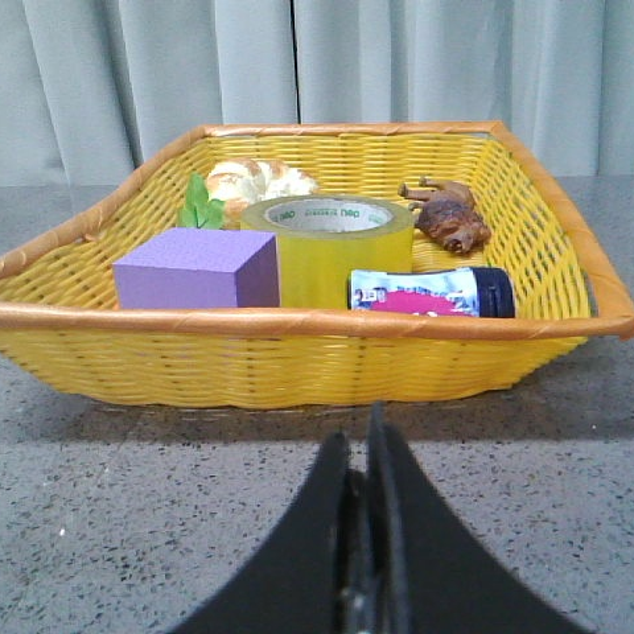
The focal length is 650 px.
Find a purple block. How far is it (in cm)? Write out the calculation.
Location: (198, 270)
Edge pixels: (114, 269), (277, 266)
Size in the image = √((277 - 114)² + (269 - 266)²) = 163 px
Real size ≈ 8.0 cm
Depth = focal length × real size / size in the image = 650 × 8.0 / 163 = 31.9 cm
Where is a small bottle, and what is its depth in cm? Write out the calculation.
Location: (431, 292)
Edge pixels: (348, 292), (513, 292)
Size in the image = 513 - 348 = 165 px
Real size ≈ 7.8 cm
Depth = focal length × real size / size in the image = 650 × 7.8 / 165 = 30.7 cm
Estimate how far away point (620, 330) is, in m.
0.249
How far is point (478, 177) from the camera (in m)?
0.566
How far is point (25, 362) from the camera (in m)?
0.282
